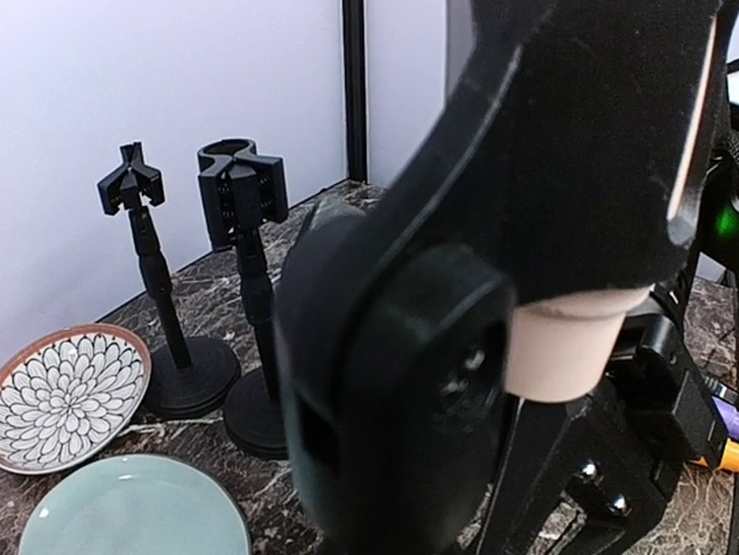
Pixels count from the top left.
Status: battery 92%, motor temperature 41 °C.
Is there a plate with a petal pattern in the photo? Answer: Yes
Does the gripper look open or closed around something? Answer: Closed around something
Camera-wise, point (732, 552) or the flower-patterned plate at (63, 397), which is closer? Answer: Looks like point (732, 552).
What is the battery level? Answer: 92%
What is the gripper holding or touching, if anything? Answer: It seems to be holding a pale pink, cup-like object.
